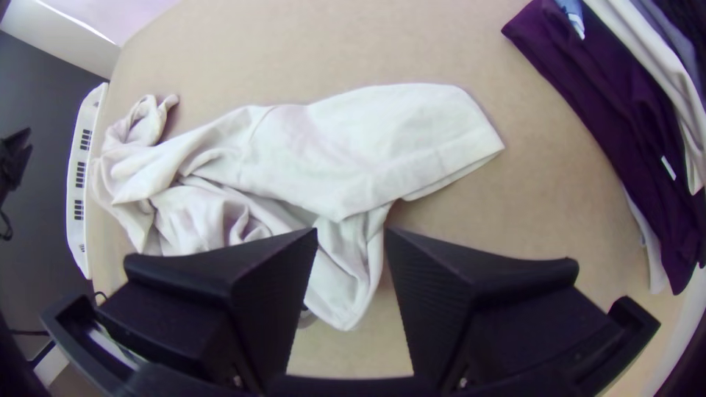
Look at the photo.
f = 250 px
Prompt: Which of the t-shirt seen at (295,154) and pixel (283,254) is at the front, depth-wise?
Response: pixel (283,254)

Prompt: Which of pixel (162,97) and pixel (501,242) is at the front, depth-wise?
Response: pixel (501,242)

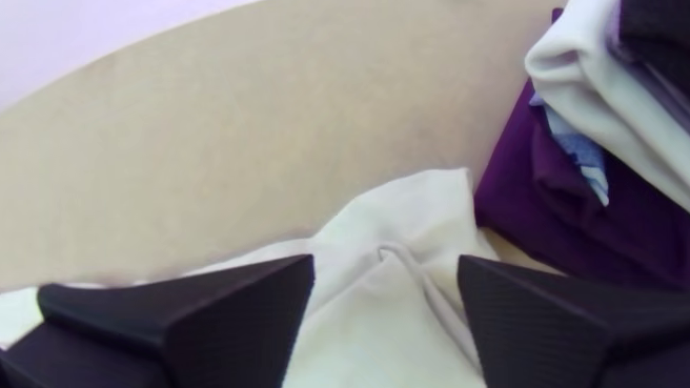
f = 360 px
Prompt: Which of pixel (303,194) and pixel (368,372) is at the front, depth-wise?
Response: pixel (368,372)

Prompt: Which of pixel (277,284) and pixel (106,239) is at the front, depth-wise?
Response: pixel (277,284)

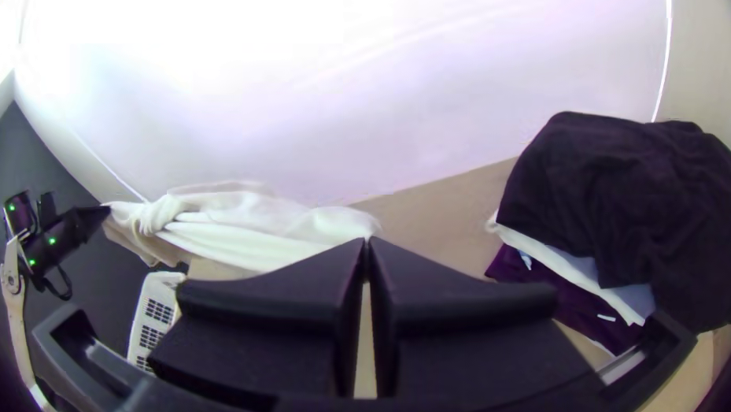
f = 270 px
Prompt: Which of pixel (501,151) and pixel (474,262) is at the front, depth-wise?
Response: pixel (474,262)

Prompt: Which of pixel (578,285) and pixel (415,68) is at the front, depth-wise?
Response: pixel (578,285)

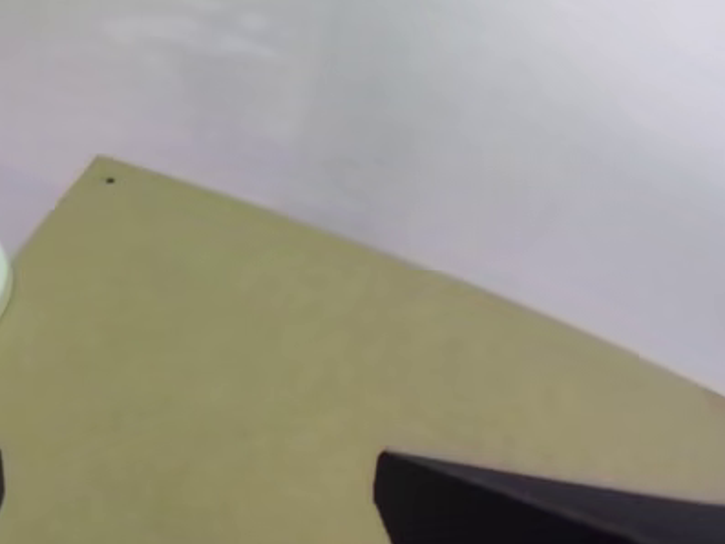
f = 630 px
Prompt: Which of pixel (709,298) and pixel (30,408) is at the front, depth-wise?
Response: pixel (30,408)

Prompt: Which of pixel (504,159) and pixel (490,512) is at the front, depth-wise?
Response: pixel (490,512)

